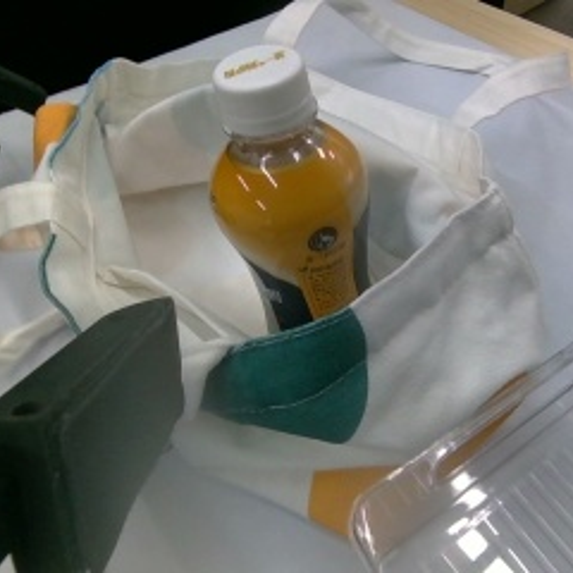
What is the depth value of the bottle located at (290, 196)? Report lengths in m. approximately 0.173 m
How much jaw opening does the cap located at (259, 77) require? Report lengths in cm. approximately 2.8 cm
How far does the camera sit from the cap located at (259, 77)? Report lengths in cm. approximately 15.6 cm
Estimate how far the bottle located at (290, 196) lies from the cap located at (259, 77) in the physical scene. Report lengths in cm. approximately 3.8 cm
